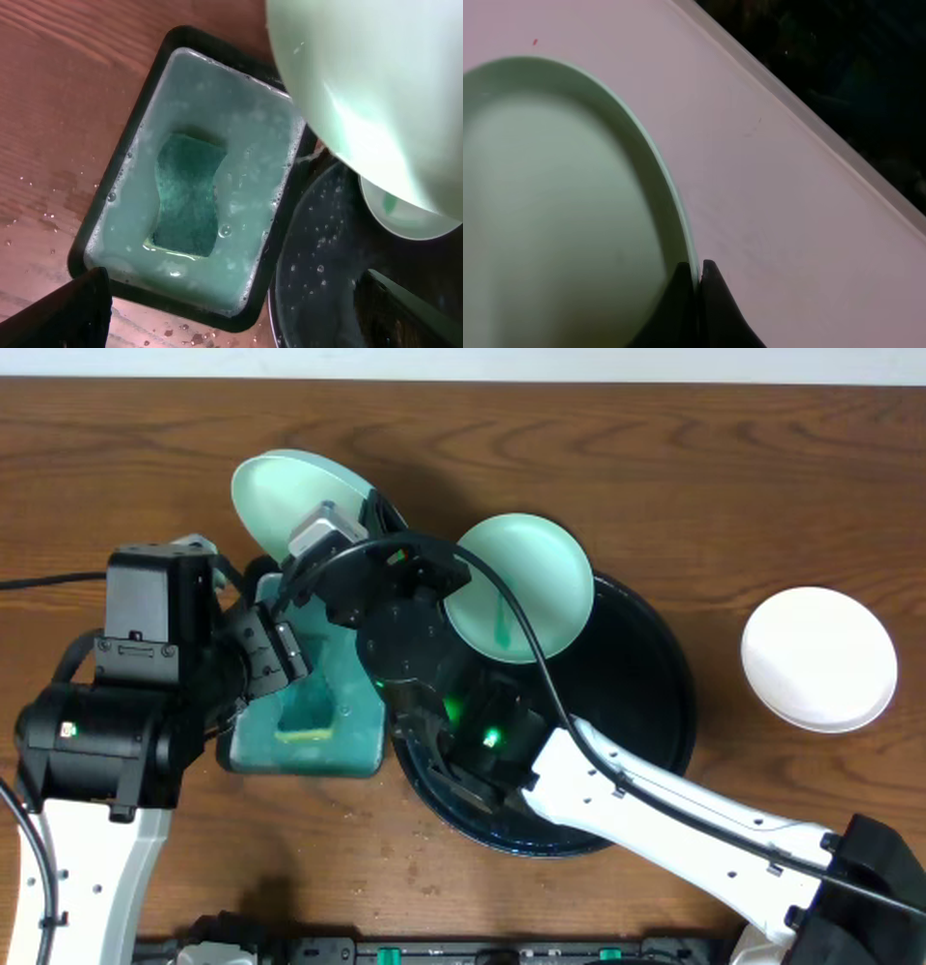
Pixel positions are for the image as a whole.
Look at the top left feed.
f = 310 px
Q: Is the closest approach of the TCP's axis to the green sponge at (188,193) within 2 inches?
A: No
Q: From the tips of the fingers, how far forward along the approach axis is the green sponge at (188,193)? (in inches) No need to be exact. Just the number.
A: 8
